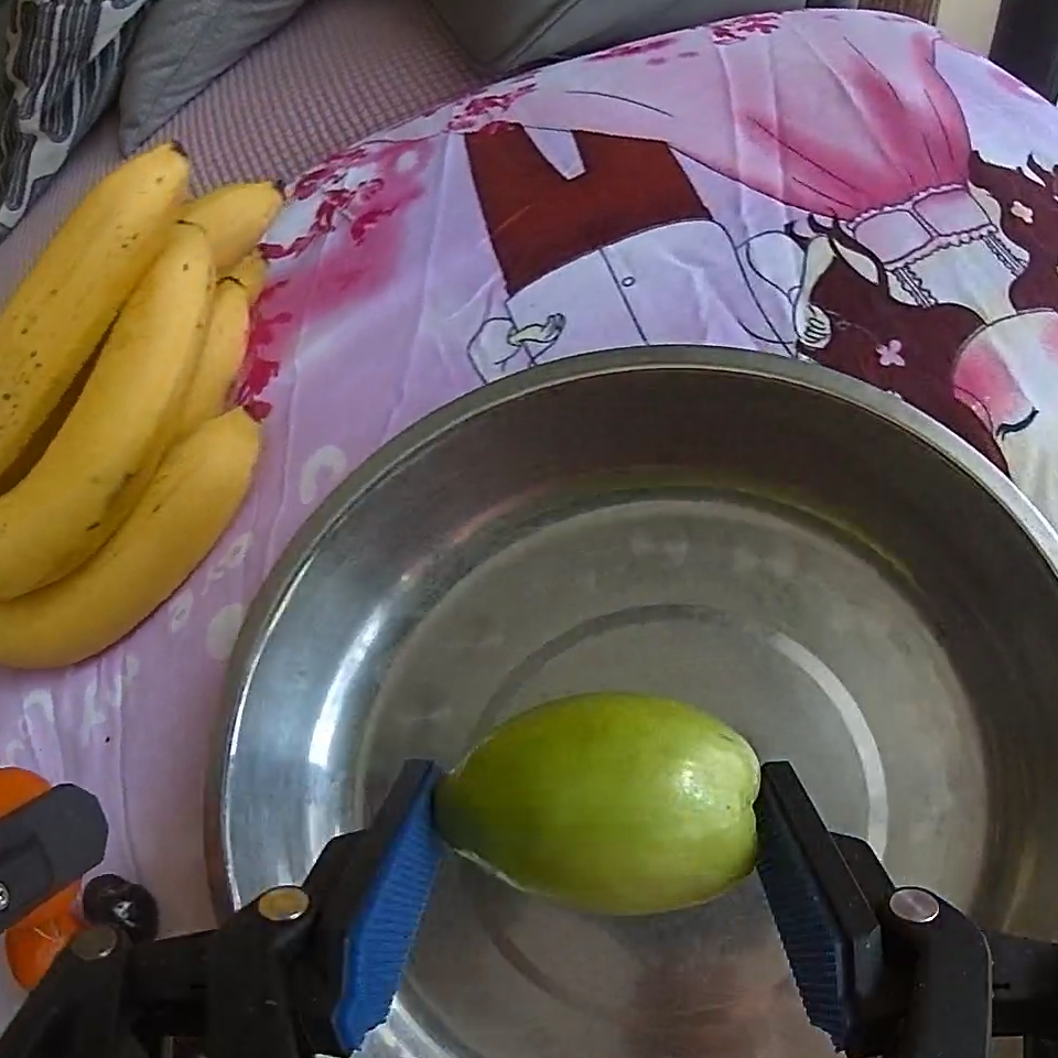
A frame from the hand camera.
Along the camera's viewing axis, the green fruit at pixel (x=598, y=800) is 9.6 cm out.
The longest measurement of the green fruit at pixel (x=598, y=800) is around 5.1 cm.
